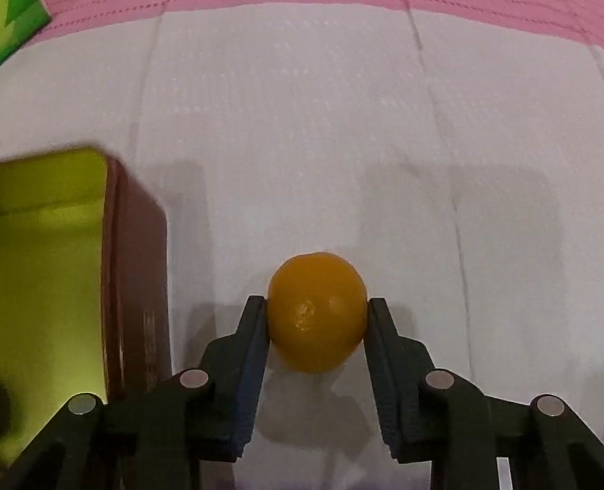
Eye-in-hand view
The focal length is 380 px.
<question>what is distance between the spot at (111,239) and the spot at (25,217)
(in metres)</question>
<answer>0.097 metres</answer>
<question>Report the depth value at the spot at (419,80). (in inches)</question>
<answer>Roughly 6.8 inches from the viewpoint.</answer>
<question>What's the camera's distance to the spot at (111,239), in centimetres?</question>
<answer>Around 10.4 centimetres.</answer>
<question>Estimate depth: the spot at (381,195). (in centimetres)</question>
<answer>Looks like 15.6 centimetres.</answer>
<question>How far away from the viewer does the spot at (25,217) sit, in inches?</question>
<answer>The camera is 6.0 inches from the spot at (25,217).</answer>
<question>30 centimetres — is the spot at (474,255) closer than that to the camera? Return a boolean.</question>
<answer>True</answer>
